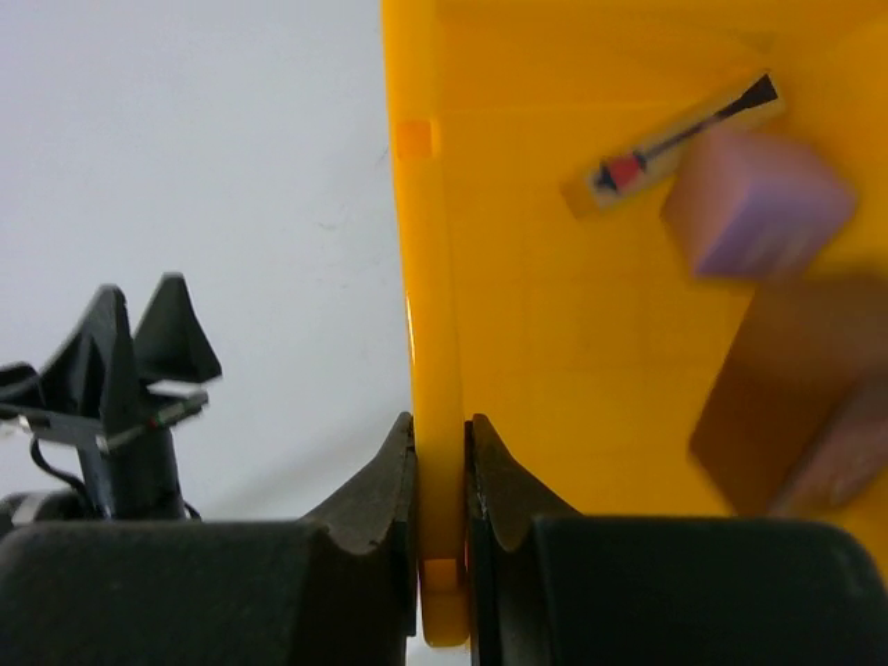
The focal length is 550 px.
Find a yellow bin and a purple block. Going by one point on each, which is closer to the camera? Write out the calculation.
Yellow bin: pixel (565, 326), depth: about 20.5 cm
Purple block: pixel (754, 207), depth: about 16.7 cm
Comparison: 16.7 < 20.5
Closer: purple block
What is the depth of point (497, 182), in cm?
19.8
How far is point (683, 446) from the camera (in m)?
0.214
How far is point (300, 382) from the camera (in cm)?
73.9
